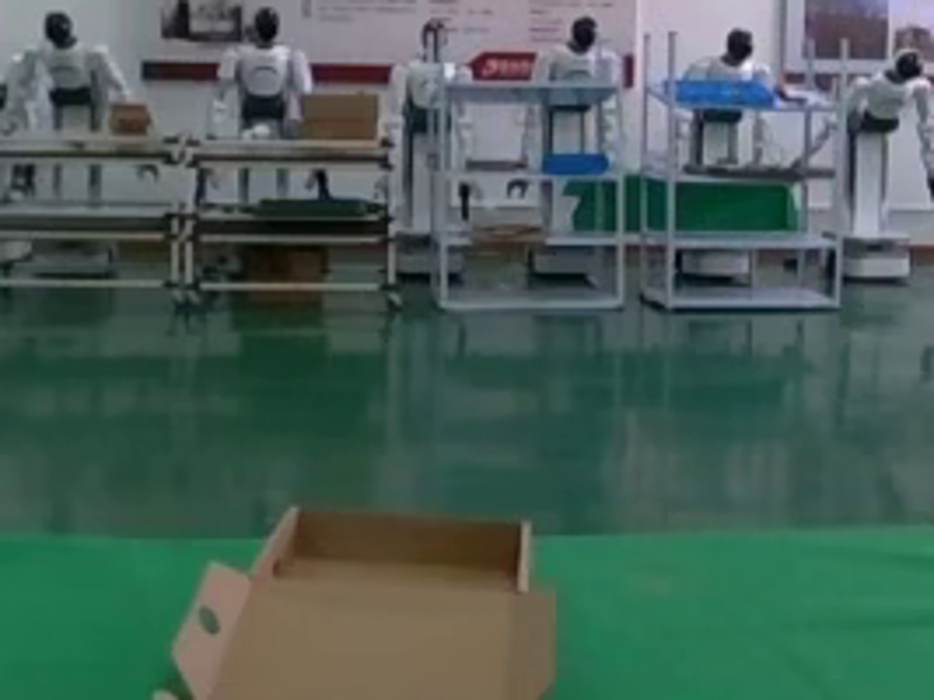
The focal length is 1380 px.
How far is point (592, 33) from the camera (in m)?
7.688
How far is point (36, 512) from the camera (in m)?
4.024
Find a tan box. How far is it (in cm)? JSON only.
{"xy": [386, 638], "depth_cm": 113.7}
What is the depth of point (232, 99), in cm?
744.1
